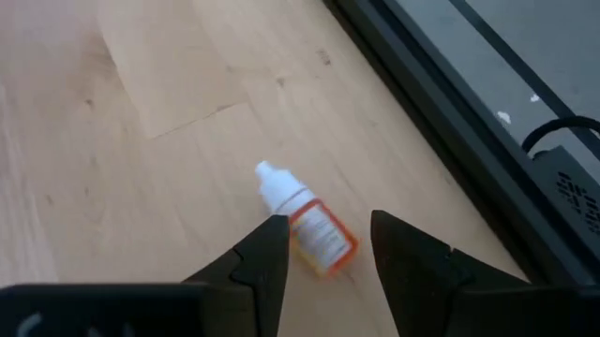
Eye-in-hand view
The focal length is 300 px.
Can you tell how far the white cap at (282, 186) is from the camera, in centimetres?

11.4 centimetres

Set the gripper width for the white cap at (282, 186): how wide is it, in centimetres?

1.4 centimetres

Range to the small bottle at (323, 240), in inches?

4.1 inches

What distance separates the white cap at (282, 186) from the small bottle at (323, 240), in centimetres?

2.5 centimetres

